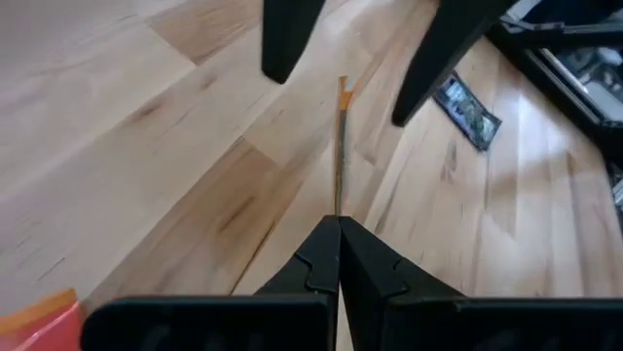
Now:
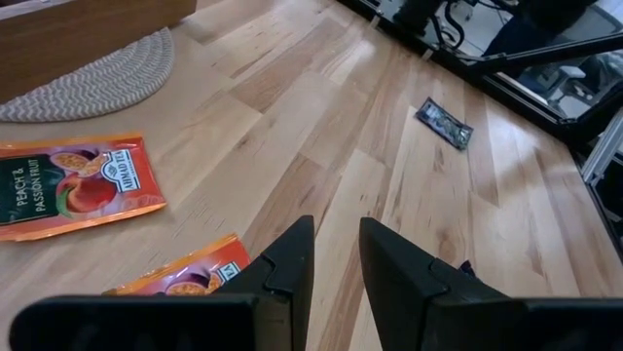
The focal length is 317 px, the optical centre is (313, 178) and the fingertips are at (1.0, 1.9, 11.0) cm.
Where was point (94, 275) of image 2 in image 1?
out of view
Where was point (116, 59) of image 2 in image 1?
out of view
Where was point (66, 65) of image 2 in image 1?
out of view
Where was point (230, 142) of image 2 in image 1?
[124, 107]
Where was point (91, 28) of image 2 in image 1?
out of view
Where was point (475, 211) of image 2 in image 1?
[484, 242]
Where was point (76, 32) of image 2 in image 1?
out of view
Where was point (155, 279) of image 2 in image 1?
out of view
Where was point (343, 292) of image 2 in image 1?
out of view
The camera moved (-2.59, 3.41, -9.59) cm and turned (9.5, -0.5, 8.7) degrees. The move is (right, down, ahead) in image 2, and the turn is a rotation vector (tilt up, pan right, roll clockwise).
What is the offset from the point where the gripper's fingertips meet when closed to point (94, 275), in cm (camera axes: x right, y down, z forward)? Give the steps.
Match in image 1: out of view, so can't triangulate
Depth by eye ≈ 15.6 cm
Right of the camera = (x - centre x) * depth / focal length = (94 - 313) * 15.6 / 317 = -10.8 cm
Down from the camera = (y - centre y) * depth / focal length = (275 - 178) * 15.6 / 317 = 4.8 cm
Offset = (right, down, depth) - fingertips = (-10.8, 4.8, 15.6) - (1.0, 1.9, 11.0) = (-11.8, 2.9, 4.6) cm
Between the fingers? no
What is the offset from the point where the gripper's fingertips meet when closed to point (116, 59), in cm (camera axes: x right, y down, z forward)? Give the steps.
Match in image 1: out of view, so can't triangulate
Depth by eye ≈ 24.4 cm
Right of the camera ≈ -15.4 cm
Down from the camera ≈ -9.3 cm
Offset = (right, down, depth) - fingertips = (-15.4, -9.3, 24.4) - (1.0, 1.9, 11.0) = (-16.4, -11.2, 13.4) cm
Between the fingers? no
